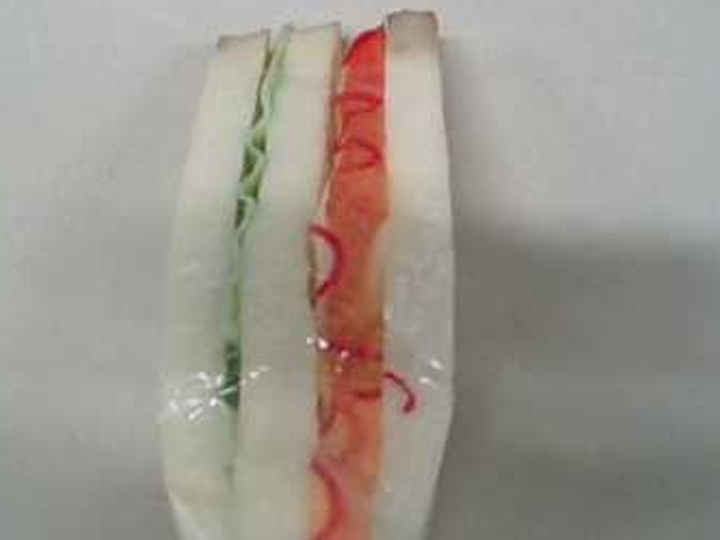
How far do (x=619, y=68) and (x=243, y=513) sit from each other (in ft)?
0.440

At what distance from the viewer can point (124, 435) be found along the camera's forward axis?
0.220 m

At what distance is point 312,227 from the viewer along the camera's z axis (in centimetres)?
14.7

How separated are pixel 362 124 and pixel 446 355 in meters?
0.051

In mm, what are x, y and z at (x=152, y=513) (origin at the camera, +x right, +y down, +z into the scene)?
(-56, 65, 225)

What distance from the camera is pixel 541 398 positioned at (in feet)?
0.699

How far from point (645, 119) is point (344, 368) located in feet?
0.351

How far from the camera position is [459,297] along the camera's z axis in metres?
0.208

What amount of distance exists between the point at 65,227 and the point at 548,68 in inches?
4.85

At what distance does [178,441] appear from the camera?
0.429 feet

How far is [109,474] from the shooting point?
22.3 cm

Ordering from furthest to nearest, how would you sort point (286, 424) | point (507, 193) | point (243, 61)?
1. point (507, 193)
2. point (243, 61)
3. point (286, 424)

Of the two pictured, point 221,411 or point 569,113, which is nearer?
point 221,411

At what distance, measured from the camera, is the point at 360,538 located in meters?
0.123

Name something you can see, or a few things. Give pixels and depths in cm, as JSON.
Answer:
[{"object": "wedge", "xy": [305, 376], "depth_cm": 13.3}]

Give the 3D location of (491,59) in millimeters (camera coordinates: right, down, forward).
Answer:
(31, -49, 196)

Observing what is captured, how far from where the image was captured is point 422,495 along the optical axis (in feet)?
0.425

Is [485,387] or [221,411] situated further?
[485,387]
